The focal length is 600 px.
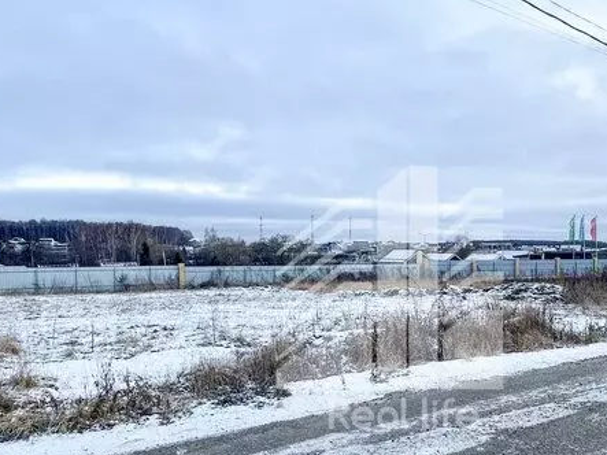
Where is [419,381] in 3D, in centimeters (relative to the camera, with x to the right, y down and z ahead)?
(147, 194, 714)

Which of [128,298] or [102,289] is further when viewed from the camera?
[102,289]

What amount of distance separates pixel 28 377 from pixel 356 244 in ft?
47.1

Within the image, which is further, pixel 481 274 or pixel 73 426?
pixel 481 274

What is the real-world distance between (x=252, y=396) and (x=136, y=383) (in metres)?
1.41

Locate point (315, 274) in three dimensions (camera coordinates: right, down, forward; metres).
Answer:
(0.97, 2.99, 35.70)

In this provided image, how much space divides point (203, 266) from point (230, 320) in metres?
30.3

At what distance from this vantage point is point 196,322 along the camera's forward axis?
1660 cm

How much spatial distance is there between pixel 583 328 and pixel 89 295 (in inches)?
1018

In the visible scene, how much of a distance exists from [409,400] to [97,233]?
8379 centimetres

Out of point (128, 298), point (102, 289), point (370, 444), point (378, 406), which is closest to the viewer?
point (370, 444)

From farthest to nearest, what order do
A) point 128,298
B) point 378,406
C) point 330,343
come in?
point 128,298, point 330,343, point 378,406

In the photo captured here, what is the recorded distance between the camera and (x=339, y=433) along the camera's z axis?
5.13 m

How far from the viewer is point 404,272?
22.0 metres

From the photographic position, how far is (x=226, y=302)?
24.4m

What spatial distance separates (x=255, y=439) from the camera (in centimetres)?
508

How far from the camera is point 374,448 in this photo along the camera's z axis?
15.3 feet

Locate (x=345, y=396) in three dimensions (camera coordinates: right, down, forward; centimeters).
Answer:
(50, 190, 646)

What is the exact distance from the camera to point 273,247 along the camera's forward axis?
174ft

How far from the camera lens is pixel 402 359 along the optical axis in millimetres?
8643

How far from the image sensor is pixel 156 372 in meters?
8.23

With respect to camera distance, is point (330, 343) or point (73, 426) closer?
point (73, 426)

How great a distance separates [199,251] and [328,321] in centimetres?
4640
